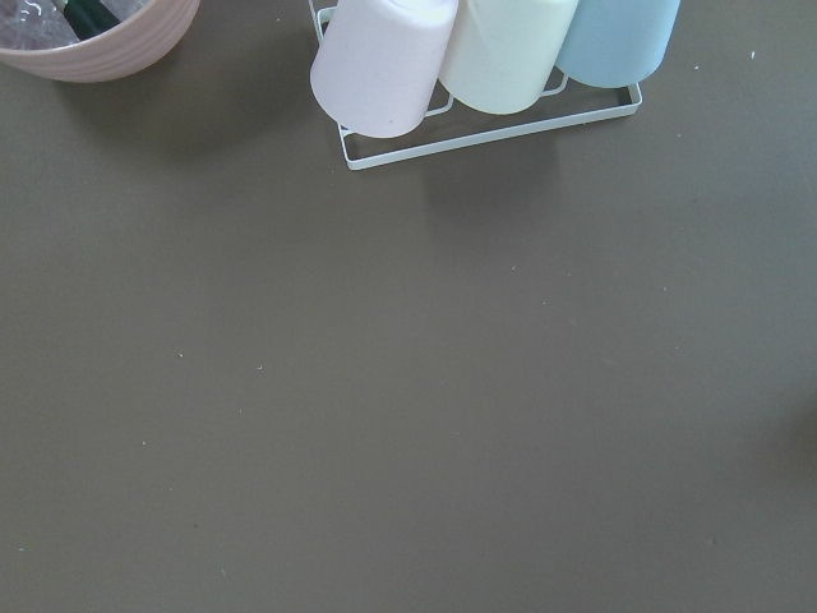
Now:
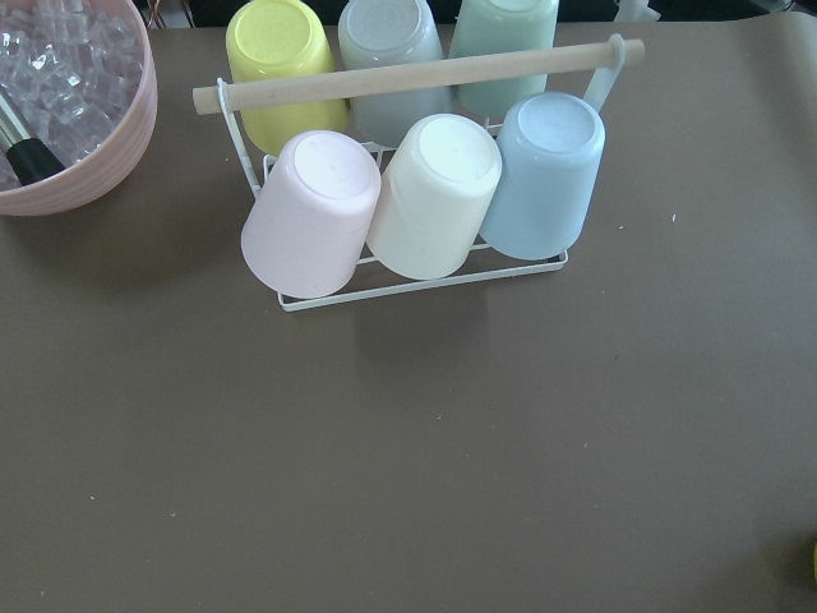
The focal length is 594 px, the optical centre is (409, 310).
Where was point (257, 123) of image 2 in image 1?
out of view
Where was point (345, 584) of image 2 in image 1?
[429, 428]
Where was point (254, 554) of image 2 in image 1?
[339, 404]
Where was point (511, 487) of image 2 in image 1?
[589, 333]
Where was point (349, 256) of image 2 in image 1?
[425, 83]
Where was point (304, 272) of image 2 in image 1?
[380, 105]
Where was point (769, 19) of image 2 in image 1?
out of view
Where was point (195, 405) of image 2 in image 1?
[270, 266]
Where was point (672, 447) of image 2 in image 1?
[753, 289]
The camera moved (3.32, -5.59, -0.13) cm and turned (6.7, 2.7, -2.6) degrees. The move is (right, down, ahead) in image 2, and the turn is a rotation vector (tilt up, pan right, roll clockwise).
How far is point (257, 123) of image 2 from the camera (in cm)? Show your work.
In image 1: out of view, so can't triangulate
Depth ≈ 38.7 cm
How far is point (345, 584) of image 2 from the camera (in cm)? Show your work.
In image 1: (429, 428)
Lens distortion: small
Without the rotation = (429, 428) rotated by (-6.7, -2.7, 2.6) degrees = (394, 502)
Shift in y = 502 - 584 = -82 px
Pixels from centre = 502 - 310 = 192 px
Depth = (focal length * move down - pixels from centre * move ahead) / shift = (594 * (-5.59) - 192 * (-0.13)) / (-82) = (-3320.46 - (-24.96)) / (-82) = -3295.5 / (-82) = 40.2 cm
